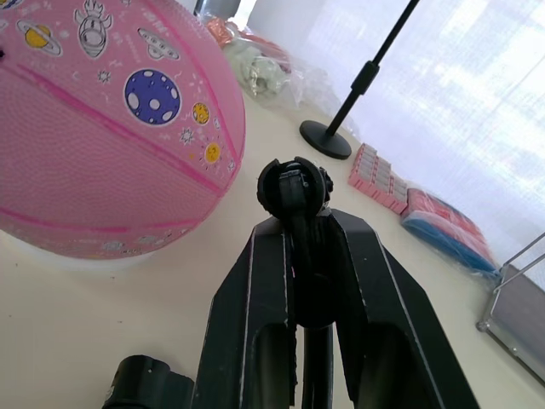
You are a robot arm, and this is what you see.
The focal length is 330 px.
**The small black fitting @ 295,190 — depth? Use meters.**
0.085 m.

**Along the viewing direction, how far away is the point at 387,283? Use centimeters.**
6.5 cm.

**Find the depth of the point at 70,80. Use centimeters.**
13.6 cm.

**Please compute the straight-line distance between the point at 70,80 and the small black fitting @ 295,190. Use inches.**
4.5 in.

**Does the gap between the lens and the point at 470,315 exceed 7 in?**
Yes.

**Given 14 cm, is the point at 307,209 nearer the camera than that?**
Yes.

